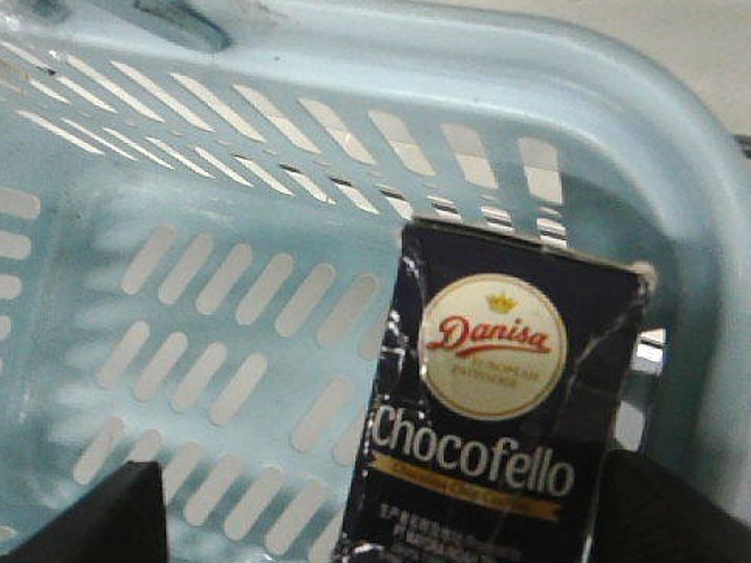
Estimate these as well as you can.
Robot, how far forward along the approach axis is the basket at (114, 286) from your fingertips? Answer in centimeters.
20.6 centimeters.
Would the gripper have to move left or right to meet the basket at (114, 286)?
Left.
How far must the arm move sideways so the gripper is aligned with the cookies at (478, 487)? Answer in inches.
0.6 inches right.
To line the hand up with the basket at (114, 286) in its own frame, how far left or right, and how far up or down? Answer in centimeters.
10.9 centimeters left / 3.0 centimeters down.
